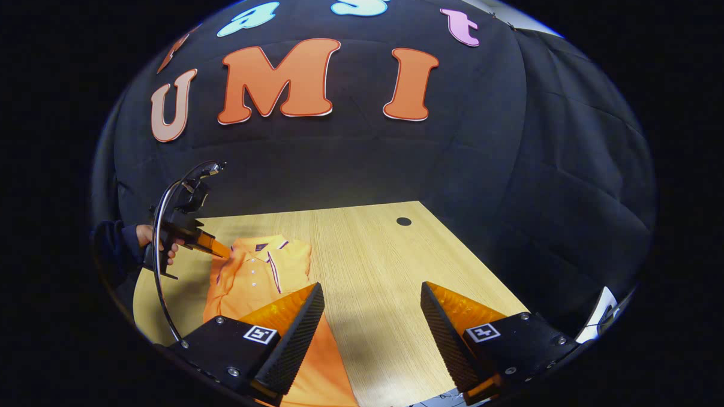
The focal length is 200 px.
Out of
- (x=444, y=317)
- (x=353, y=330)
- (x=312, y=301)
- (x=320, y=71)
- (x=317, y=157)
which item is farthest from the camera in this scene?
(x=317, y=157)

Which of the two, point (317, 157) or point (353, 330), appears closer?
point (353, 330)

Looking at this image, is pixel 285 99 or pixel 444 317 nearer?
pixel 444 317

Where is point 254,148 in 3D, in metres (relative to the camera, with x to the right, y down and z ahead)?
(-0.315, -0.182, 0.481)

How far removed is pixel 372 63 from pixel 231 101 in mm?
406

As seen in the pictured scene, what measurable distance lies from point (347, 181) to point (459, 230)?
2.036 ft

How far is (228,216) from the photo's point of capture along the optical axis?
1.985 feet

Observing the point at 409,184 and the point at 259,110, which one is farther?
the point at 409,184

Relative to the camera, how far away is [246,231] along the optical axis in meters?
0.542

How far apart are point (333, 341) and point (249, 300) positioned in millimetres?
204

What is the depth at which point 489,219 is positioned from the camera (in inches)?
31.46

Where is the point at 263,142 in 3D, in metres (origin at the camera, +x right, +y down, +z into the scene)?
(-0.285, -0.200, 0.476)

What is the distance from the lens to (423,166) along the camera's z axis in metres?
0.643

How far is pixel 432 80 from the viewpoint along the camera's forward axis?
0.445 m

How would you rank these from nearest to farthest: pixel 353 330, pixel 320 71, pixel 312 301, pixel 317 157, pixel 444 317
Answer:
pixel 444 317, pixel 312 301, pixel 353 330, pixel 320 71, pixel 317 157

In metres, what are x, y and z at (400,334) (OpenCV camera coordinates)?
(0.068, 0.269, 0.266)

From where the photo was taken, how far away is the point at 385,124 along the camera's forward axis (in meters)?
0.522

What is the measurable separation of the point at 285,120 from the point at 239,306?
531mm

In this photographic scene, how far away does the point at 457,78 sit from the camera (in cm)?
44.5

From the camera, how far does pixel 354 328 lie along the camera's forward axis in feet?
0.919

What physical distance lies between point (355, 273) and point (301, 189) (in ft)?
1.151

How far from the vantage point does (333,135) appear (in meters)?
0.515

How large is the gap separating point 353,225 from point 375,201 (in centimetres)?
15.2
